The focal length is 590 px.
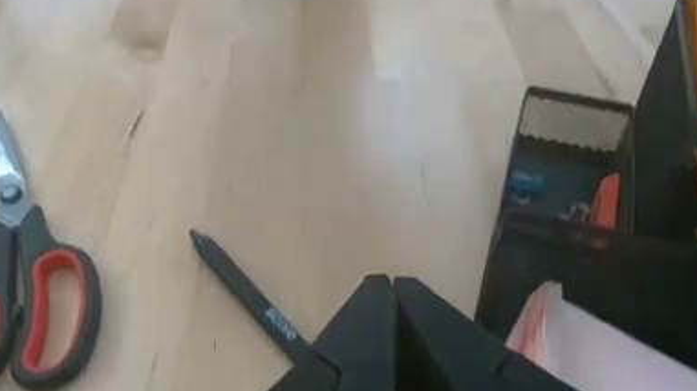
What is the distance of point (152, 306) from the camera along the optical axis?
0.26 meters

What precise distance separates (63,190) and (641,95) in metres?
0.29

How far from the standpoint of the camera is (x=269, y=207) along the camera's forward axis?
11.85 inches

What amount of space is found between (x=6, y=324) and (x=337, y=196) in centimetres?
16.0

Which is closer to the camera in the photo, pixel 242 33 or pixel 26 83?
pixel 26 83

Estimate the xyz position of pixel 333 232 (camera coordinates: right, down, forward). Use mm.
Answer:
(-7, 18, 289)

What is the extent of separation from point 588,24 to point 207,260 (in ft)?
1.04

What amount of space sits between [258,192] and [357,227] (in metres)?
0.06

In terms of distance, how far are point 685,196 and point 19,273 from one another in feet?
0.92

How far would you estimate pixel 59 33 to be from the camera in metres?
0.42

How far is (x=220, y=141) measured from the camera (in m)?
0.34

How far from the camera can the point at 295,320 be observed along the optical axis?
10.03 inches

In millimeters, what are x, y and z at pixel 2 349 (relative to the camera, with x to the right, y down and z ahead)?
(-139, 62, 235)

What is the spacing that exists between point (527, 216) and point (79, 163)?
238mm

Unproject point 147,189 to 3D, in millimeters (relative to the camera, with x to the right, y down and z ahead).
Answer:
(-106, -3, 311)

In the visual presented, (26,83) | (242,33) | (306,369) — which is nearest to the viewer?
(306,369)

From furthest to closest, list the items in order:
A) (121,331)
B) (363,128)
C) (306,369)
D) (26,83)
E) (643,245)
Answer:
(26,83), (363,128), (121,331), (643,245), (306,369)

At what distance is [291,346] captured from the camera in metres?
0.24

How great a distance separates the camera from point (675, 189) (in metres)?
0.23

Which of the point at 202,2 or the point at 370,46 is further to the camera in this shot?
the point at 202,2

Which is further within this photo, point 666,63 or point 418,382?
point 666,63

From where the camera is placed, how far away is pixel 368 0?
450mm

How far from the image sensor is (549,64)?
0.39 metres
